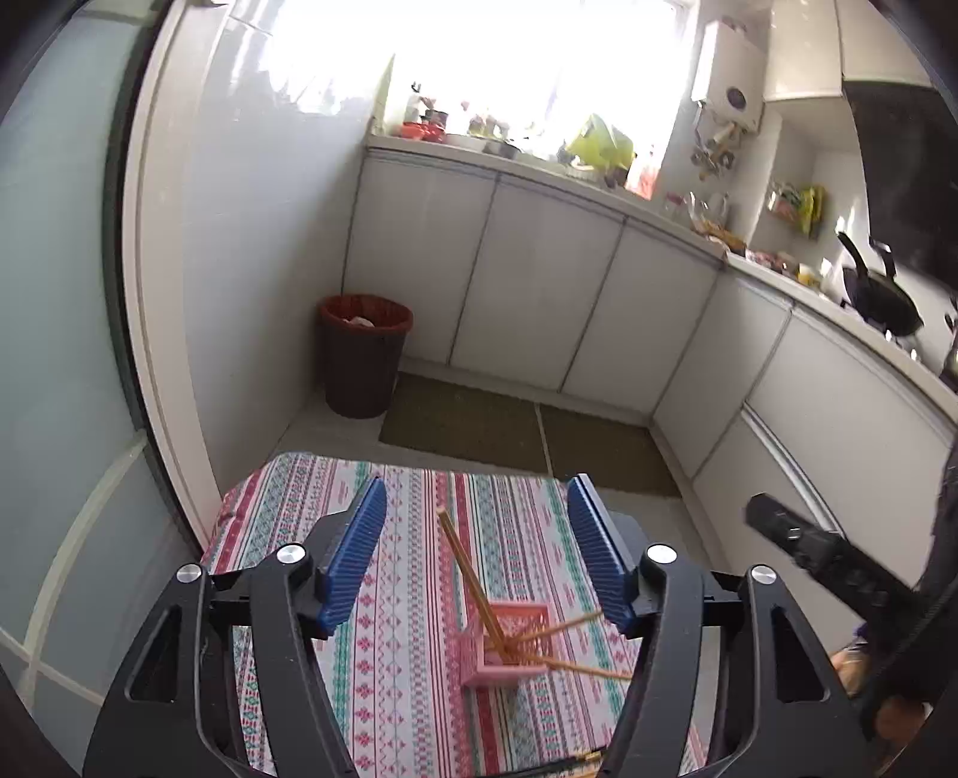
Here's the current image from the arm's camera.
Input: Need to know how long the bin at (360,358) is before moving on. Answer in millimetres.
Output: Around 366 millimetres, longest side.
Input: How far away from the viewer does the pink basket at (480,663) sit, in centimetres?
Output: 25.3 centimetres or so.
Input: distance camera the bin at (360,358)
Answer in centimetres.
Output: I'd say 91.2 centimetres.
